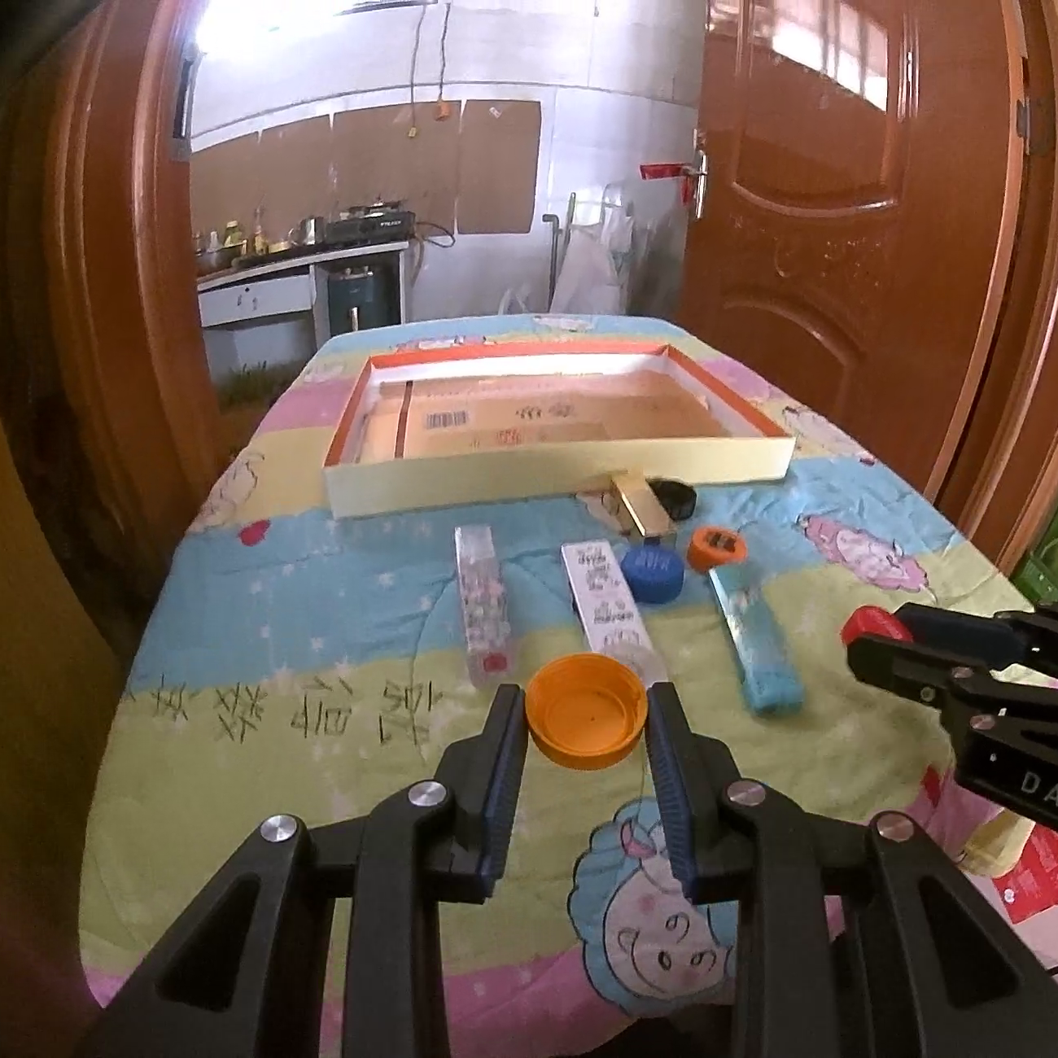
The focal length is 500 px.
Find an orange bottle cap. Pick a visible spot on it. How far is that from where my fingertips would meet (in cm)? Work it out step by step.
Where the fingertips would meet: pixel (588, 700), depth ≈ 13.1 cm
Orange bottle cap: pixel (586, 706), depth ≈ 11.9 cm
Ahead = object depth − fingertip depth = 11.9 − 13.1 = -1.2 cm
Right of the fingertips ≈ 0.0 cm
Down from the fingertips ≈ -0.1 cm
Distance = √(ahead² + right² + down²) = √((-1.2)² + 0.0² + (-0.1)²) = 1.2 cm
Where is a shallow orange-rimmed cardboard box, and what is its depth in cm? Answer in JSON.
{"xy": [500, 420], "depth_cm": 35.9}
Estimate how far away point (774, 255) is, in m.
0.766
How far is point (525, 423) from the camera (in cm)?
35.8
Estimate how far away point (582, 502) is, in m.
0.287
